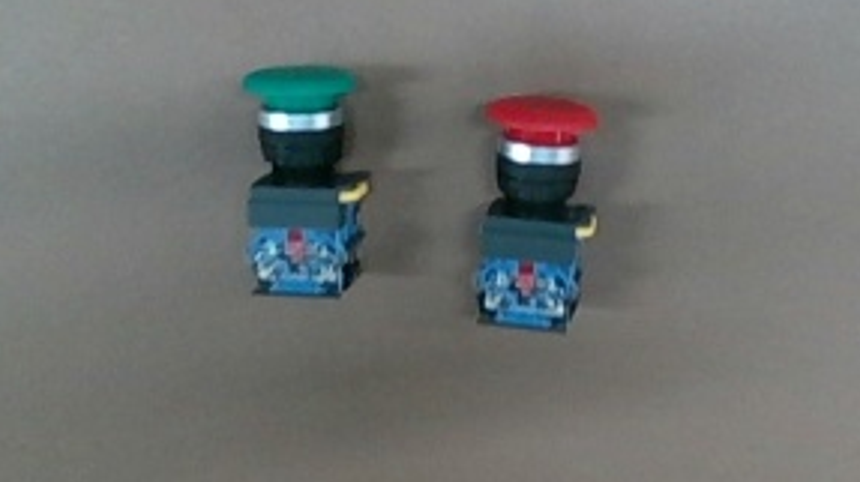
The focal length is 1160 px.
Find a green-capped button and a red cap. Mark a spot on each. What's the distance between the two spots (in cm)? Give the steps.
Green-capped button: at (286, 85), depth ≈ 39.1 cm
Red cap: at (540, 121), depth ≈ 38.7 cm
Difference in the image plane ≈ 8.7 cm
Depth difference = 39.1 - 38.7 = 0.4 cm
Straight-line distance = √(difference in the image plane² + depth difference²) = √(8.7² + 0.4²) = 8.7 cm
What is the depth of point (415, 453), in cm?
45.3
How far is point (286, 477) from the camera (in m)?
0.458
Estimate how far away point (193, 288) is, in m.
0.442
